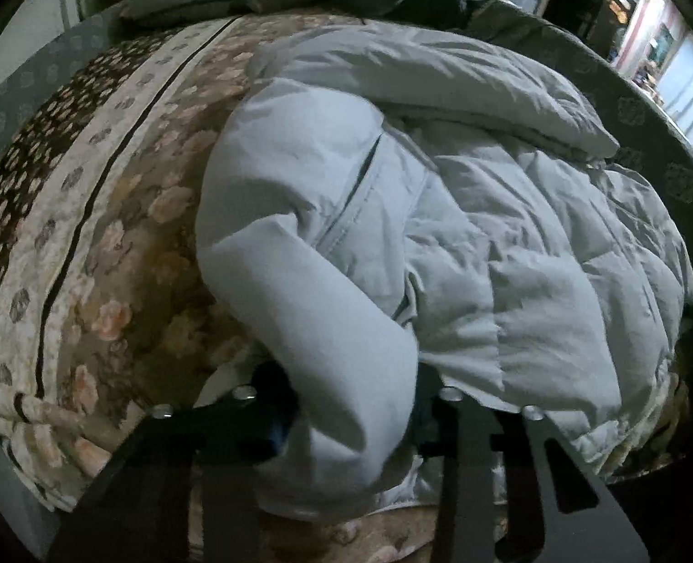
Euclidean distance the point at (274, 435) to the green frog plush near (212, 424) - not in the image
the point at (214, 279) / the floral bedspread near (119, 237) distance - 222 millimetres
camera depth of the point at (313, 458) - 69 millimetres
